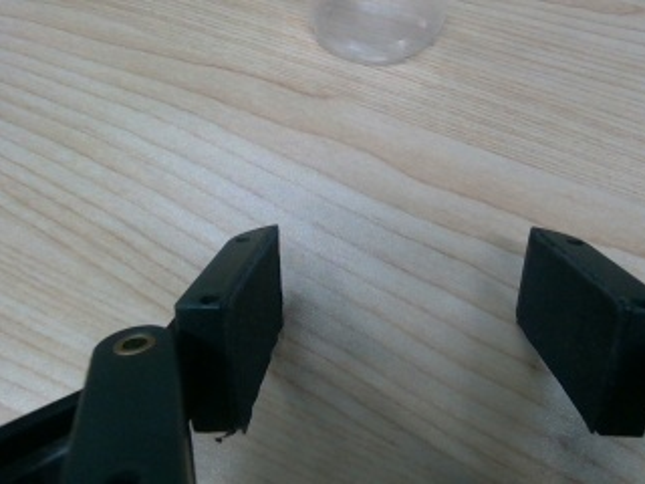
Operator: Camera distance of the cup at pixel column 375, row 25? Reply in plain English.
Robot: The cup at pixel column 375, row 25 lies at roughly 0.160 meters from the camera.
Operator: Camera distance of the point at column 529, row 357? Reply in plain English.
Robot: The point at column 529, row 357 lies at roughly 0.099 meters from the camera.
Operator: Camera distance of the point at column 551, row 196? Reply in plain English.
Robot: The point at column 551, row 196 lies at roughly 0.120 meters from the camera.
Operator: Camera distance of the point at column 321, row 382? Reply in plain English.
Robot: The point at column 321, row 382 lies at roughly 0.101 meters from the camera.
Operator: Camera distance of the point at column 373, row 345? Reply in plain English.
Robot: The point at column 373, row 345 lies at roughly 0.104 meters from the camera.
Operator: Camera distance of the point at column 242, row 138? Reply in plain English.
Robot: The point at column 242, row 138 lies at roughly 0.139 meters from the camera.
